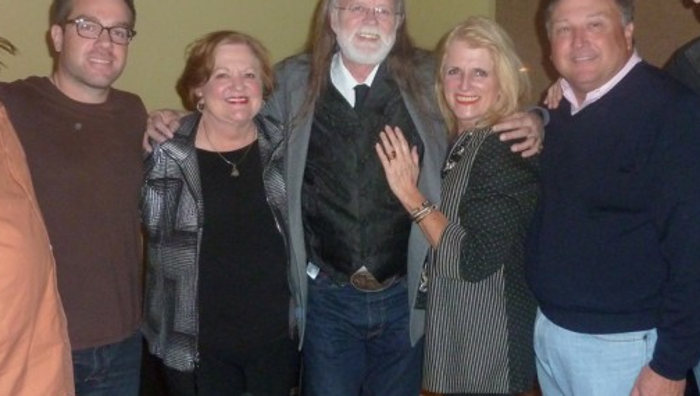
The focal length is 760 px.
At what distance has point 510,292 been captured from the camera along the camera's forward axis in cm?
184

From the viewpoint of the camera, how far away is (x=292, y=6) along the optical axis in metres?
4.61

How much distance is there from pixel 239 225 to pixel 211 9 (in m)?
2.56

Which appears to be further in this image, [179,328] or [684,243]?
[179,328]

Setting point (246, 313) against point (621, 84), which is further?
point (246, 313)

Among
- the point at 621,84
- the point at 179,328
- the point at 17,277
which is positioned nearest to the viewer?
the point at 17,277

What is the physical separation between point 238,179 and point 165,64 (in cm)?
230

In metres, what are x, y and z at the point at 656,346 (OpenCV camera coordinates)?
(0.65, 0.32, 1.62)

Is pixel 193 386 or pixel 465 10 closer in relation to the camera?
pixel 193 386

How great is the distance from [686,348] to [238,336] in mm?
1085

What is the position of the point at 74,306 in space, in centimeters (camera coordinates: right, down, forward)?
(-65, 26, 183)

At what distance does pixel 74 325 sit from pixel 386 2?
3.77 feet

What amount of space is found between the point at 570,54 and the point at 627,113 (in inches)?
7.7

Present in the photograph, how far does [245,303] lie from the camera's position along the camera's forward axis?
201 centimetres

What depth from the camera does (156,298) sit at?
202 cm

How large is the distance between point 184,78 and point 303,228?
53cm

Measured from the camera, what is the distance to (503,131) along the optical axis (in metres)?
1.84

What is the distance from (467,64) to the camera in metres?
1.94

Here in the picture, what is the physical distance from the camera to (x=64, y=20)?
1904 mm

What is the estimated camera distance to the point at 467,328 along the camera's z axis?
184cm

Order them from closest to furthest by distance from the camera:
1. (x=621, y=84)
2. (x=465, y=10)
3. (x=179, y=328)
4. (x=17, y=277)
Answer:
(x=17, y=277) < (x=621, y=84) < (x=179, y=328) < (x=465, y=10)

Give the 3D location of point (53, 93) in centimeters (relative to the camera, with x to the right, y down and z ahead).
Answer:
(-74, -26, 190)

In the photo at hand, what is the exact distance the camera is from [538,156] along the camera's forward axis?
1.84 meters
